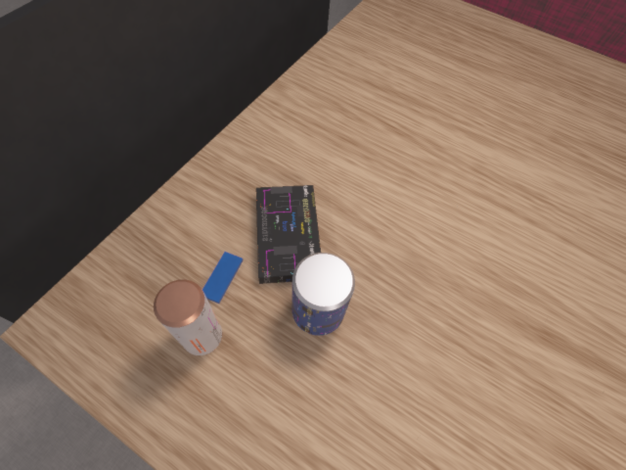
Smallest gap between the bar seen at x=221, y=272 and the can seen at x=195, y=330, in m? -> 0.022 metres
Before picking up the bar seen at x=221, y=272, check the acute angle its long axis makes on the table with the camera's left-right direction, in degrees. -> 68°
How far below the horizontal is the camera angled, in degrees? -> 60°
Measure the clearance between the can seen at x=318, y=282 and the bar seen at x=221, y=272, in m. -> 0.094 metres
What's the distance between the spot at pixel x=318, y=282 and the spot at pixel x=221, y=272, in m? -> 0.177 metres
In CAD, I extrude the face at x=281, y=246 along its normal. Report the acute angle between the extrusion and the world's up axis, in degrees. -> 0°
